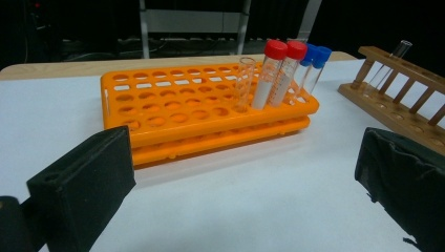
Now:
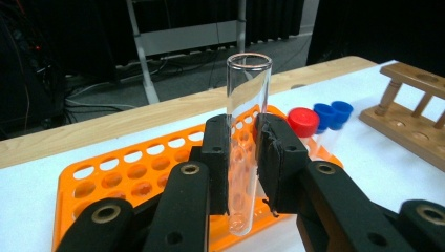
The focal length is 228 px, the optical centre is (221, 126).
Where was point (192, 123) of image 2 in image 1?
hidden
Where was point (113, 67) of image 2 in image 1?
[115, 38]
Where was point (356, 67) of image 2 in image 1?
[342, 59]
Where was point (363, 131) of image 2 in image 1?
[339, 99]
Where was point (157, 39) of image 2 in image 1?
[162, 17]
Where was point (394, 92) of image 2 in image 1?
[367, 69]
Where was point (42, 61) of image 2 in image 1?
[42, 19]
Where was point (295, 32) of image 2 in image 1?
[293, 35]
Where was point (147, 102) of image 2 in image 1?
hidden
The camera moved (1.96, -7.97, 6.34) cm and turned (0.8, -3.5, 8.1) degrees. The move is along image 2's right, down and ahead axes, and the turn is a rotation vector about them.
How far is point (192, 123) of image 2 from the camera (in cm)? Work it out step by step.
Match in image 1: hidden, so can't triangulate
Depth by eye ≈ 34.7 cm
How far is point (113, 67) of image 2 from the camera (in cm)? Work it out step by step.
Match in image 1: (115, 38)
Lens distortion: small
With the camera's turn undone = (115, 38) rotated by (-0.8, 3.5, -8.1) degrees = (121, 58)
Parallax in y = 58 - 67 = -9 px, too small to triangulate
Depth by eye ≈ 143.7 cm
